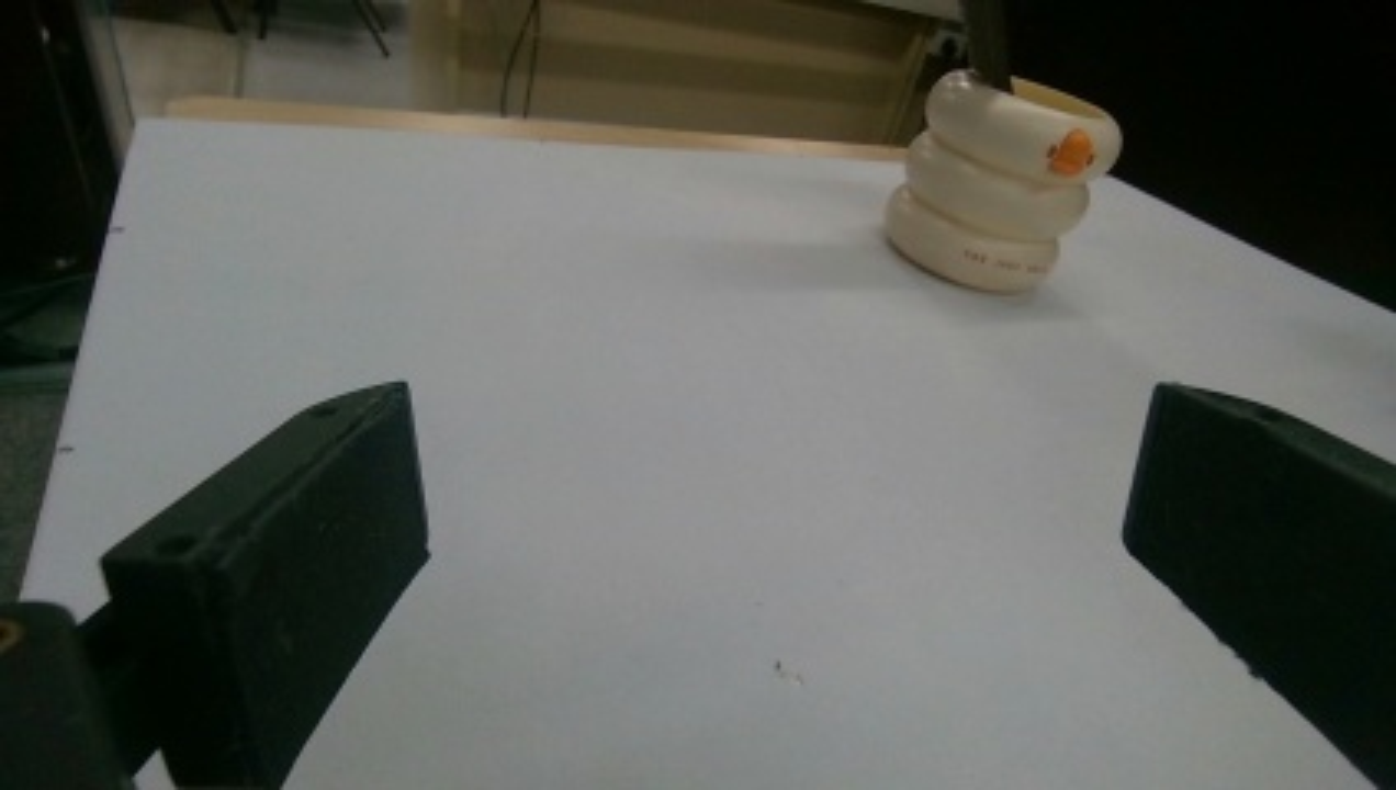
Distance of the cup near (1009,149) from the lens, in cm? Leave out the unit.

35.5

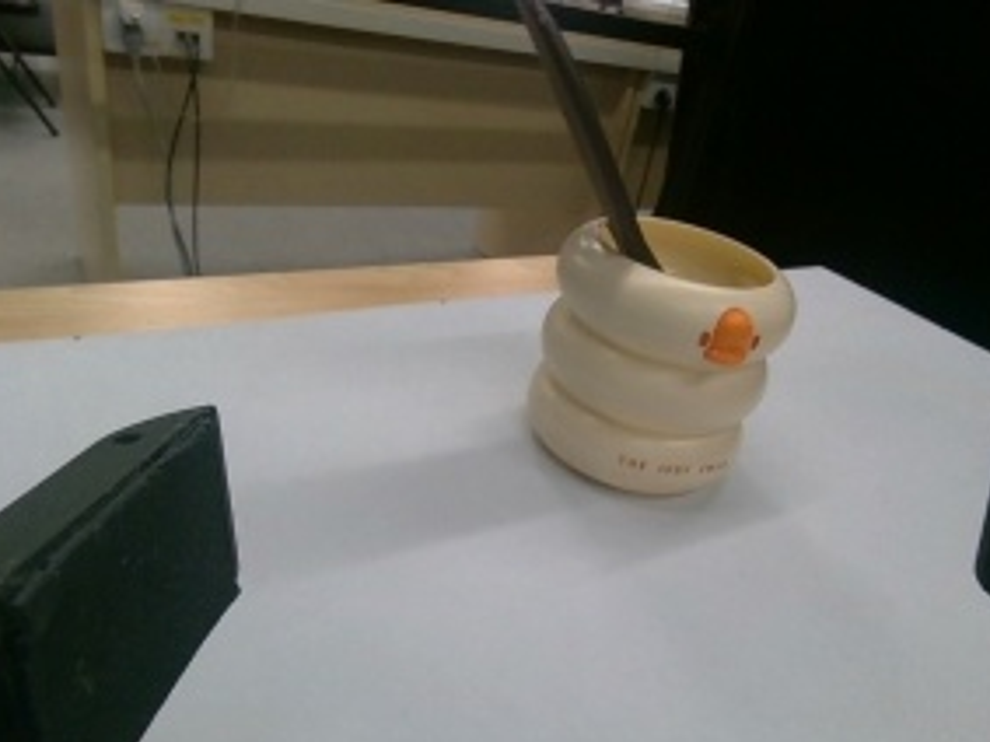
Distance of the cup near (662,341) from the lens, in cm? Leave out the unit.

29.2

